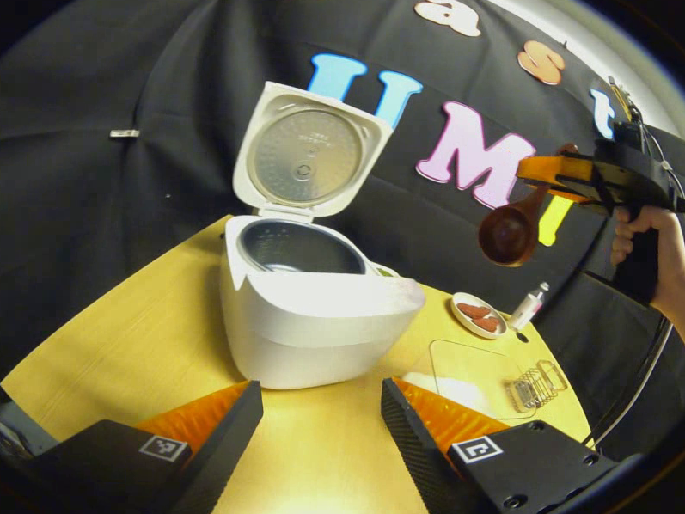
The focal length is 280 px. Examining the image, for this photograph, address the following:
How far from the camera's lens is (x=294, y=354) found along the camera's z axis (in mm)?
270

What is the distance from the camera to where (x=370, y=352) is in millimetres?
331

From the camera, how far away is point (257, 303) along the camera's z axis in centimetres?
24.2

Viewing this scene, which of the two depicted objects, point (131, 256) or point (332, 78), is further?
point (131, 256)

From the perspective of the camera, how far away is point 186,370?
301 millimetres

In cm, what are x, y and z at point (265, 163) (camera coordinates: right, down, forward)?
(-12.7, -17.8, 42.3)

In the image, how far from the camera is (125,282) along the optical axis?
0.393m

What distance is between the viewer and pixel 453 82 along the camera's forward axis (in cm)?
62.5

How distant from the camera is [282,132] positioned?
392 millimetres

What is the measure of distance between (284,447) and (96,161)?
2.989 feet

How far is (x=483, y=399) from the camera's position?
419mm

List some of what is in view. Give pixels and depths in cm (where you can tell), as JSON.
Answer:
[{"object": "small plate", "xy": [478, 316], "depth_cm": 72.7}, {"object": "small bottle", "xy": [529, 306], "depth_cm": 70.3}, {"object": "yellow table", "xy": [129, 350], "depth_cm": 27.8}, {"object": "wire rack", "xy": [535, 385]}]

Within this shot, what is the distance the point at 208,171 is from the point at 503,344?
1079 mm

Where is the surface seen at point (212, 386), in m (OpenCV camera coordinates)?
(-0.168, 0.195, 0.297)

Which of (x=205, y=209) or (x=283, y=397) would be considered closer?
(x=283, y=397)

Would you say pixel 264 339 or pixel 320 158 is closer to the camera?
pixel 264 339

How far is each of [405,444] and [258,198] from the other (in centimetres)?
45.9

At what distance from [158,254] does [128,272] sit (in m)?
0.149
